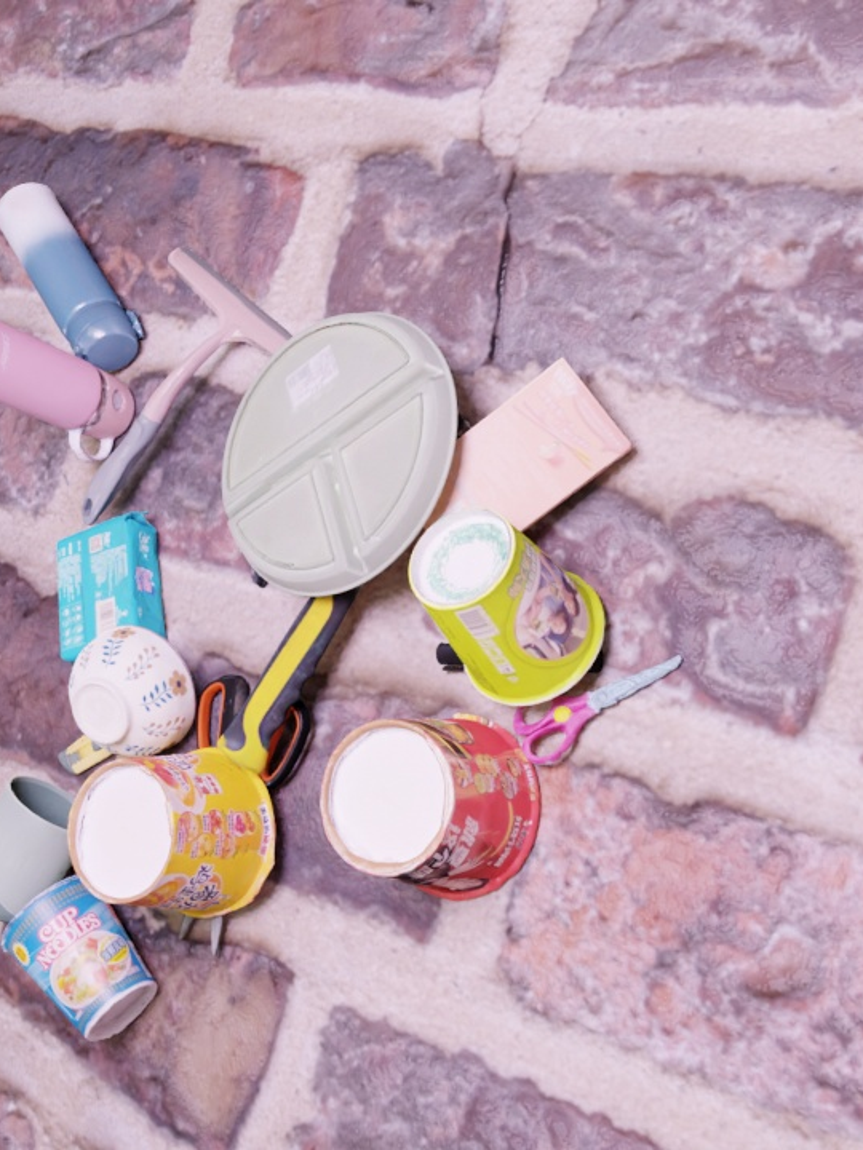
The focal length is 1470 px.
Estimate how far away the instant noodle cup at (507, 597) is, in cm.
102.3
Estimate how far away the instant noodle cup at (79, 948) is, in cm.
121.3
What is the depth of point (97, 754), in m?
1.28
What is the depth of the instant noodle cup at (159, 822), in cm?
114.8
